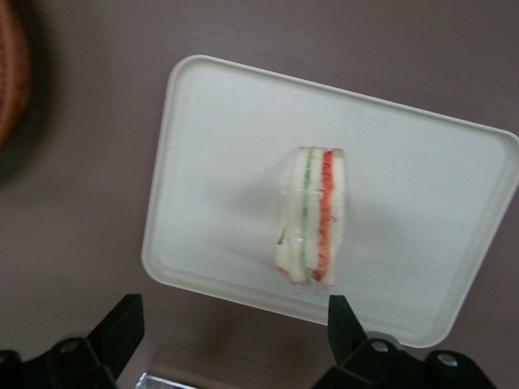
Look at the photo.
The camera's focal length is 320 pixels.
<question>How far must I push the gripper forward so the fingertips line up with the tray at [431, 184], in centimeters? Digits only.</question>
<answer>18.5</answer>
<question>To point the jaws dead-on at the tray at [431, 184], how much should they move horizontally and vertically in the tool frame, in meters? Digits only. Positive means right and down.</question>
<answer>(+0.198, -0.038)</answer>
